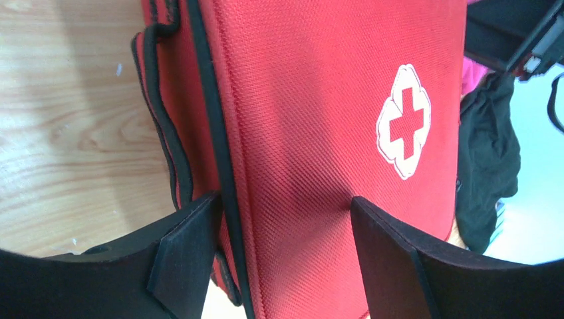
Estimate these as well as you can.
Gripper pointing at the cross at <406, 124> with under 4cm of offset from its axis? No
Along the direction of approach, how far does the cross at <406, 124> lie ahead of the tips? Approximately 4.5cm
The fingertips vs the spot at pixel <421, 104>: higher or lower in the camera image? Lower
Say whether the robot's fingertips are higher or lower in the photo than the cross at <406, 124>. Lower
